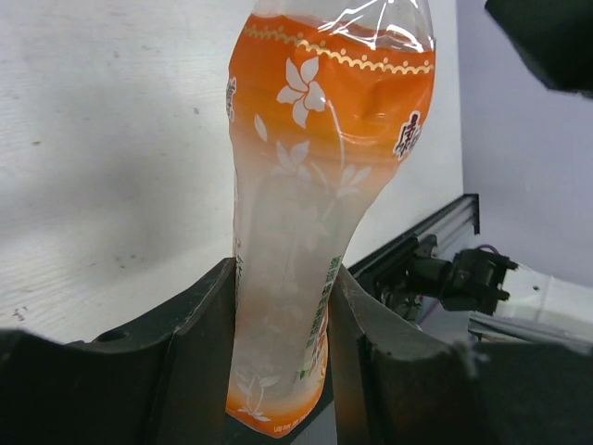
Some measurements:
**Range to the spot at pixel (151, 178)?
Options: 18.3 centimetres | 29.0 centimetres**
29.0 centimetres

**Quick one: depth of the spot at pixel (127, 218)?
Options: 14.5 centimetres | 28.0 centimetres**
28.0 centimetres

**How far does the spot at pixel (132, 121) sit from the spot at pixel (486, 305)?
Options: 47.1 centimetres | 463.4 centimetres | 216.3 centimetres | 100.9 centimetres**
47.1 centimetres

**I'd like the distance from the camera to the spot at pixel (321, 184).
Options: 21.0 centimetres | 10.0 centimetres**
10.0 centimetres

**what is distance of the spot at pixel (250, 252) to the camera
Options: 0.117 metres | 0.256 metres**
0.117 metres

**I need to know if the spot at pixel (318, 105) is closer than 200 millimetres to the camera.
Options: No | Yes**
Yes

